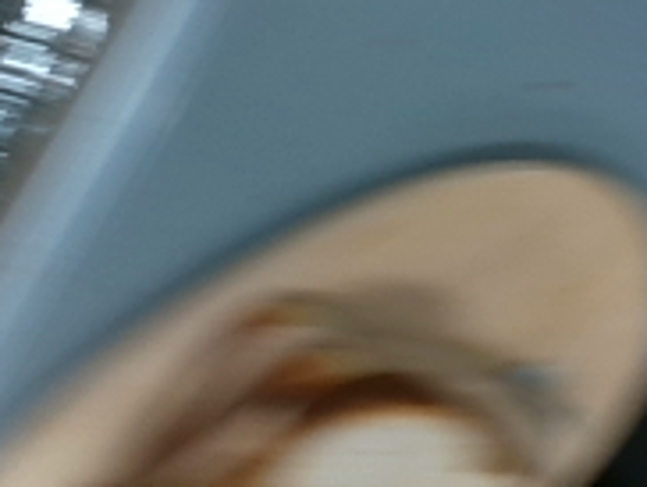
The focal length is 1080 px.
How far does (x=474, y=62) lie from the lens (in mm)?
257

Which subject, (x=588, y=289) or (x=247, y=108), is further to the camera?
(x=588, y=289)

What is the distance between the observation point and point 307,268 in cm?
25.1

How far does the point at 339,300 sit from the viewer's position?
0.26 metres

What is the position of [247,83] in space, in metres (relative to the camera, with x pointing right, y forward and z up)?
(-0.017, 0.243, 0.036)

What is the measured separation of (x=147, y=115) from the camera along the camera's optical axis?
0.24 metres

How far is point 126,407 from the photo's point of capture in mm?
250

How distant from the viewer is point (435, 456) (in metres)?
0.23

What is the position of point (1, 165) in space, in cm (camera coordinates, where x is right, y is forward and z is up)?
(-7.2, 25.1, 1.8)

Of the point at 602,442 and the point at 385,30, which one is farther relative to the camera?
the point at 602,442

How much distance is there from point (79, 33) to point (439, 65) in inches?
3.21

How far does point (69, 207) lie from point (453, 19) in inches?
3.82

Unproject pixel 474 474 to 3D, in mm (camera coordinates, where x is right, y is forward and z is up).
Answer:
(32, 230, -48)

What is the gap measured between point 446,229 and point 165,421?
7.7 centimetres

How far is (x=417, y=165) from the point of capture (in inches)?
10.39

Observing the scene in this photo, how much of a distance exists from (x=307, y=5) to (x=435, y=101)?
4.0cm

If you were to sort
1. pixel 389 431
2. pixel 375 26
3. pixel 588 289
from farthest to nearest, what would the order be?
pixel 588 289
pixel 375 26
pixel 389 431

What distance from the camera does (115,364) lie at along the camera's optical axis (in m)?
0.25

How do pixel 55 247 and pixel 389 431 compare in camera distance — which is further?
pixel 55 247

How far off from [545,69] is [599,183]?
0.03 m

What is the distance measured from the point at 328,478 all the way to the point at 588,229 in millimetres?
96

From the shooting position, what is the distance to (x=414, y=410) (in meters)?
0.22

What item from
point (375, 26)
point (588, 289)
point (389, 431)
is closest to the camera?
point (389, 431)
